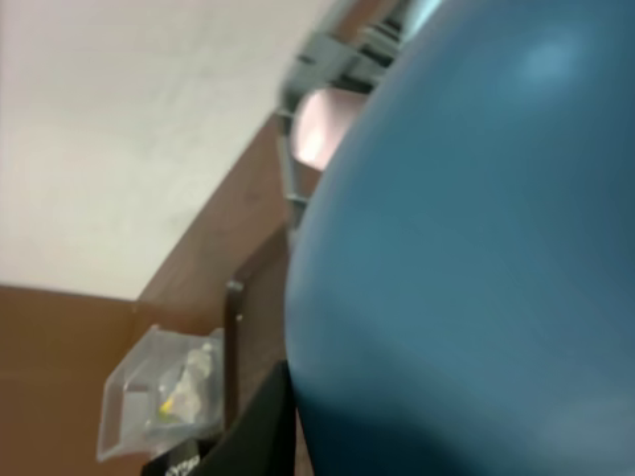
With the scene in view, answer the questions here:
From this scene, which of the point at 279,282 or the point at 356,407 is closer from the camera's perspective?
the point at 356,407

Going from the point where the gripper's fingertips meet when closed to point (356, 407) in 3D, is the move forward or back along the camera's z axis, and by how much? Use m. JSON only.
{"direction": "back", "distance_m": 0.028}

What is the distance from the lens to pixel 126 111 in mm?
633

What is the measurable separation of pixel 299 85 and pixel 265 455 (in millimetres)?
371

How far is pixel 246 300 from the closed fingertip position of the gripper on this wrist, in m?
0.50

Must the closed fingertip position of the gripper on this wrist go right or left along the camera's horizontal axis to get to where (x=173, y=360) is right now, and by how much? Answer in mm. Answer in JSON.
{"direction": "left", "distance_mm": 204}

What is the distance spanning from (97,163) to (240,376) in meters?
0.44

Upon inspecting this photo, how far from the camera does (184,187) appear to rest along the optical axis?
79.8cm

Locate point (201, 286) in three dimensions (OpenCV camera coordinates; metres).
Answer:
(-0.206, 0.086, 0.762)

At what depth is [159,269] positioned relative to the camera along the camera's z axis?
1.05 m

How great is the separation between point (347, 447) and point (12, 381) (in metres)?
1.20

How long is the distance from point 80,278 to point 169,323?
36.2 centimetres

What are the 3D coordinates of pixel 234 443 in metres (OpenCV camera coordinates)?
(-0.012, 0.029, 0.060)

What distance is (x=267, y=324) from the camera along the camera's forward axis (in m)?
0.52

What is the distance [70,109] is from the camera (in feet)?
2.03

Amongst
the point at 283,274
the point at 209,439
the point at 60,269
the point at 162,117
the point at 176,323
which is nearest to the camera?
the point at 283,274

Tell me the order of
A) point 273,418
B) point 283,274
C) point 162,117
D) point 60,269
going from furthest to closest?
1. point 60,269
2. point 162,117
3. point 283,274
4. point 273,418

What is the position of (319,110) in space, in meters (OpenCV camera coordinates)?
(0.001, -0.090, 0.302)

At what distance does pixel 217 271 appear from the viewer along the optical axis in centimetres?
71.2

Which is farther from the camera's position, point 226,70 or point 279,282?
point 226,70

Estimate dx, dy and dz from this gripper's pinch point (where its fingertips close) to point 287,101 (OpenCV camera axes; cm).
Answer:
(-2.5, -15.8, 29.2)

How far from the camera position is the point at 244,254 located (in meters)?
0.64

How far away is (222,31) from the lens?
0.54m

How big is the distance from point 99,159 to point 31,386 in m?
0.64

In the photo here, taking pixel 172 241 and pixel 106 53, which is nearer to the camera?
pixel 106 53

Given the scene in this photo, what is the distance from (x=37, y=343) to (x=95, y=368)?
0.15 m

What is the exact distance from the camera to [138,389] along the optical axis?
792mm
